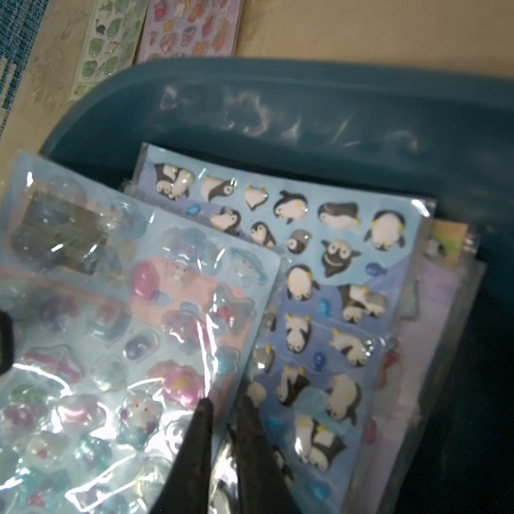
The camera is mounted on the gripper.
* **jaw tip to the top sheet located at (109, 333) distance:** 5.1 cm
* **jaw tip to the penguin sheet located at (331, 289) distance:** 5.2 cm
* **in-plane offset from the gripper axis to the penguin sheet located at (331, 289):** 3.1 cm to the right and 4.0 cm up
